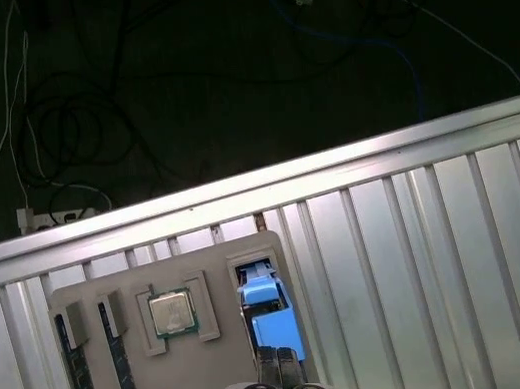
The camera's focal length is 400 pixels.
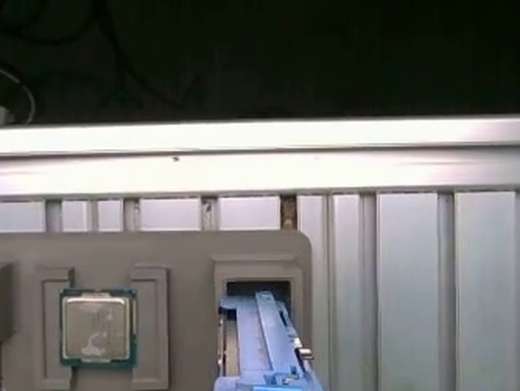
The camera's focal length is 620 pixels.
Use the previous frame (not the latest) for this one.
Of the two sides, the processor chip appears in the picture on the left.
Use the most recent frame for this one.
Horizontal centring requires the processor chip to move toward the right.
